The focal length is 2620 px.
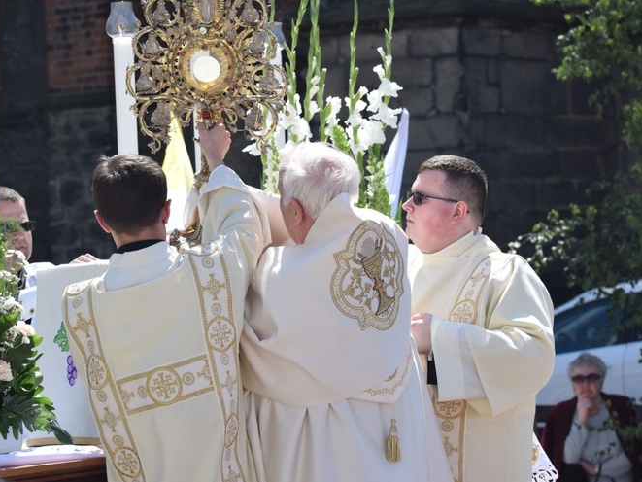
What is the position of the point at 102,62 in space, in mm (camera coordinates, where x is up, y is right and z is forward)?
(1663, -2040, 24429)

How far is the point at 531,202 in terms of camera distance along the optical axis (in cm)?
2043

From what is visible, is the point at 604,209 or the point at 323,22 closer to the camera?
the point at 604,209

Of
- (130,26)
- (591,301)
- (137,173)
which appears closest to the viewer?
(137,173)

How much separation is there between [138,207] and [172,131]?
87.5 inches

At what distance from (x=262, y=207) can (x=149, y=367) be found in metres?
0.93

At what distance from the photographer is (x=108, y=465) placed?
26.0ft

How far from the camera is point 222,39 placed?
29.3 ft

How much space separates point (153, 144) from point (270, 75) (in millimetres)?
474

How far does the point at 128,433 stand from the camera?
25.7 ft

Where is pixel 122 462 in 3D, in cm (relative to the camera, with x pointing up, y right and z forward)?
(-66, -60, 787)

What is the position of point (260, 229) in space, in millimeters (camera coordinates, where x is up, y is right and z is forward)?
(36, -192, 8335)

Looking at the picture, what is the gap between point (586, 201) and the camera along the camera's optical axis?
2131 cm

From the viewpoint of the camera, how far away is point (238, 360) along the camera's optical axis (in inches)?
316

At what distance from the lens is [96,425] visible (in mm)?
8083

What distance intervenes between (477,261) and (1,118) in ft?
60.0

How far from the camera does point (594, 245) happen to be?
636 inches

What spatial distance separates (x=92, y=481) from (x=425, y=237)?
1.94 m

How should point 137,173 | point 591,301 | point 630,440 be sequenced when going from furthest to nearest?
point 591,301
point 630,440
point 137,173

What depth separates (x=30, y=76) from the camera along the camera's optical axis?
27.1m

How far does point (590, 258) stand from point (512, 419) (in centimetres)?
692

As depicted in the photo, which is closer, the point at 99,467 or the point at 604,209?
the point at 99,467

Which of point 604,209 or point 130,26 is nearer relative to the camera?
point 130,26
